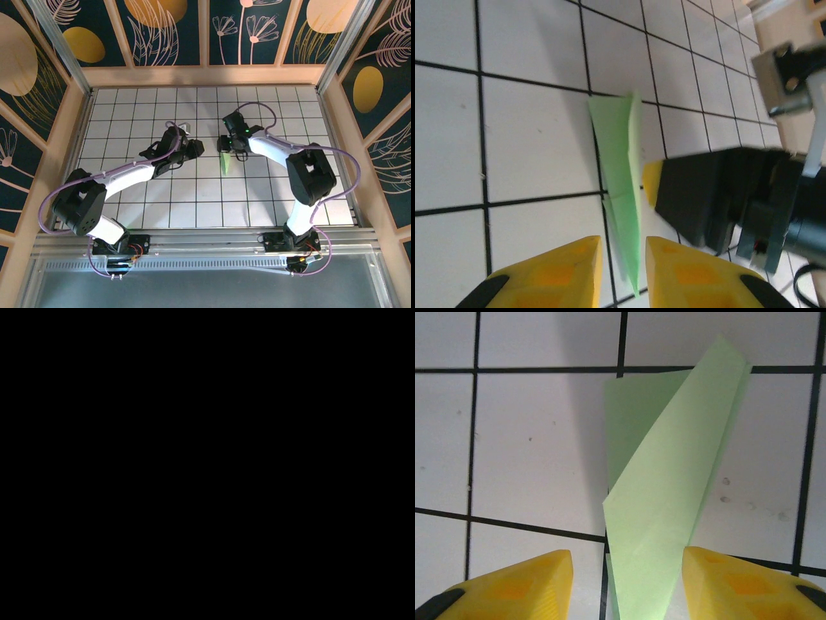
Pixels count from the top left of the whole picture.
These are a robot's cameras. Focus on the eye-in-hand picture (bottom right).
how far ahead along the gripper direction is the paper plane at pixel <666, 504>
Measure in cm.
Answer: 3.9 cm.
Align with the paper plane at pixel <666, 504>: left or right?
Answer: Right.
